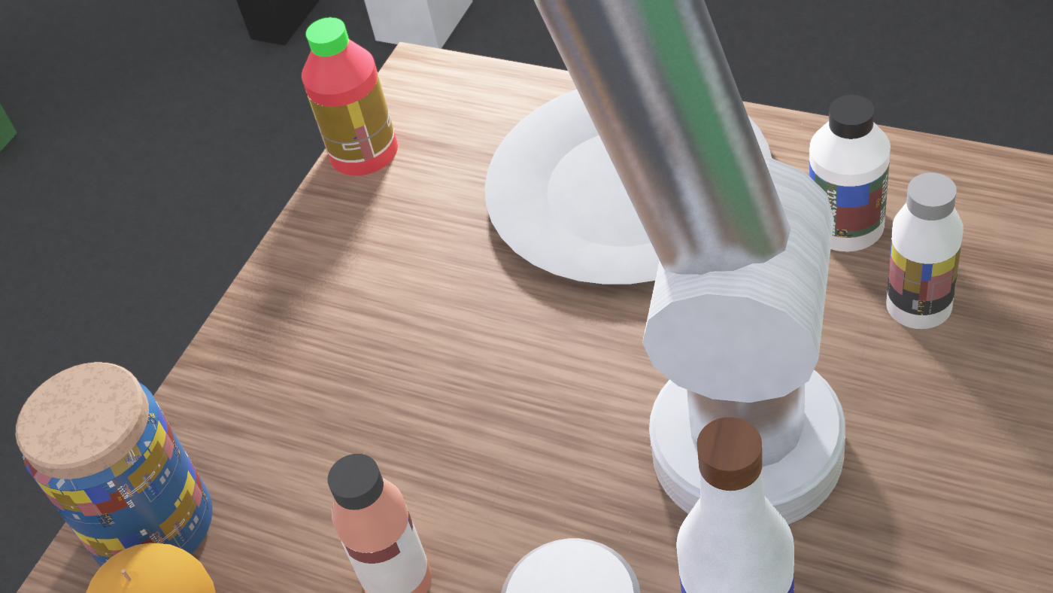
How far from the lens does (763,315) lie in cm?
72.4

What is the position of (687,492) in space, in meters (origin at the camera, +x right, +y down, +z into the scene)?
(0.100, 0.122, 0.868)

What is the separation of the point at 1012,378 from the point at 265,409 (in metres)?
0.514

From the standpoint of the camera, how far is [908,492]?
88.0 centimetres

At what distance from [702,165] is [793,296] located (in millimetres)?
97

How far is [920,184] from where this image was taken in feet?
2.927

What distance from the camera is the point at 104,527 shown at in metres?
0.863

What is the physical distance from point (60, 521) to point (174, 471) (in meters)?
1.337

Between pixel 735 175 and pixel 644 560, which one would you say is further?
pixel 644 560

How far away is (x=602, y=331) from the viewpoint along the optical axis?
999mm

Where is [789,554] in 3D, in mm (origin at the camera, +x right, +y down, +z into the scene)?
(133, 131, 705)

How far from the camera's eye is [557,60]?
2.630 m

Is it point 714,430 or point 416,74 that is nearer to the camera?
point 714,430

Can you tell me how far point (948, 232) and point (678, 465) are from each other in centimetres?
23.0

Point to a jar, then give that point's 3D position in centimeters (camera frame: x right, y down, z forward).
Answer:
(112, 462), at (-24.6, 9.9, 82.9)

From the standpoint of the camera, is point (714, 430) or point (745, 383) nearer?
point (714, 430)

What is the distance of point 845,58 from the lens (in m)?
2.521

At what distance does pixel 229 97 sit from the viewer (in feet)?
8.849
